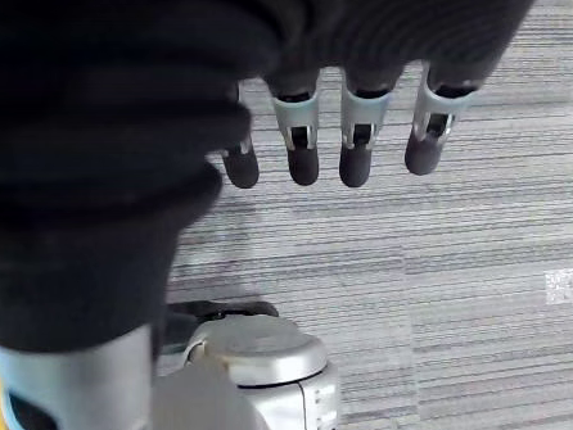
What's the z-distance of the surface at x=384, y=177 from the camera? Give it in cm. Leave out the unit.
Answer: 63.5
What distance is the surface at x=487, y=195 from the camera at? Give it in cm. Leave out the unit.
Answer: 64.8
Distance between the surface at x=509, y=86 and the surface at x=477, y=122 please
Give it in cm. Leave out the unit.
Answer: 8.4
